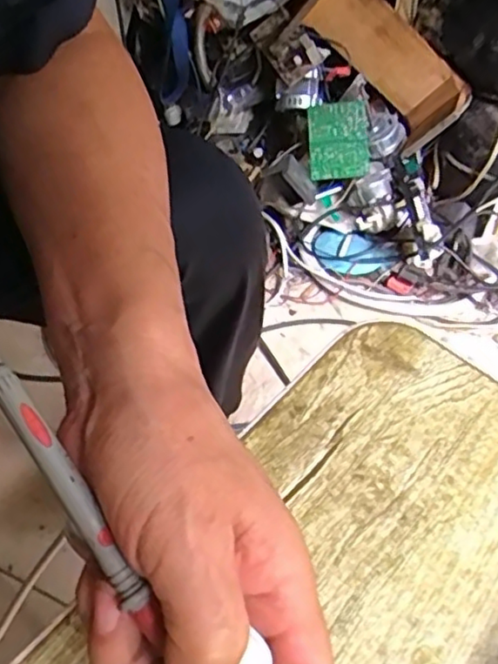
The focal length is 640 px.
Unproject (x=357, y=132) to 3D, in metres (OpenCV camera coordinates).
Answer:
(0.175, -0.323, 1.039)

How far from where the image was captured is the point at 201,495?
0.644ft

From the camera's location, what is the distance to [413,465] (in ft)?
1.134

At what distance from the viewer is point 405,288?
1.049 metres

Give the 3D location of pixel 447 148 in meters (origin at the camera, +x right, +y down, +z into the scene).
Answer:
(0.327, -0.304, 1.068)

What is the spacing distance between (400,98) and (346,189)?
179mm

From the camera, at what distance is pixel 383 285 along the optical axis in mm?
1056

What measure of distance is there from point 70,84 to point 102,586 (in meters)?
0.244

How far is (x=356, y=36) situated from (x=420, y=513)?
0.946 meters

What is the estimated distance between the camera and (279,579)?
21.4 cm

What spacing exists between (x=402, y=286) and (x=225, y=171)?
27.69 inches

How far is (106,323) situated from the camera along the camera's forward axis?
0.246 m

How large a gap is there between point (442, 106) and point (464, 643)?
0.914 m

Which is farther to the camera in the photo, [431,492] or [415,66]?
[415,66]

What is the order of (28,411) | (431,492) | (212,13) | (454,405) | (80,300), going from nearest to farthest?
(28,411) → (80,300) → (431,492) → (454,405) → (212,13)

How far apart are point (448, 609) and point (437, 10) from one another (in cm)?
98.5

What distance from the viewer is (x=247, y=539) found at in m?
0.209

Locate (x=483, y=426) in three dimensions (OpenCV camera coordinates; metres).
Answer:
(0.131, 0.053, 0.364)

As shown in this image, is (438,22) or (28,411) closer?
(28,411)

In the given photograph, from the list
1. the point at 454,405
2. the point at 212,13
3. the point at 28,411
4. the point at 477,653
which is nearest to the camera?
the point at 28,411

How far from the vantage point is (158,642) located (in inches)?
7.85

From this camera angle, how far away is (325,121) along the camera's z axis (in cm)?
103.9
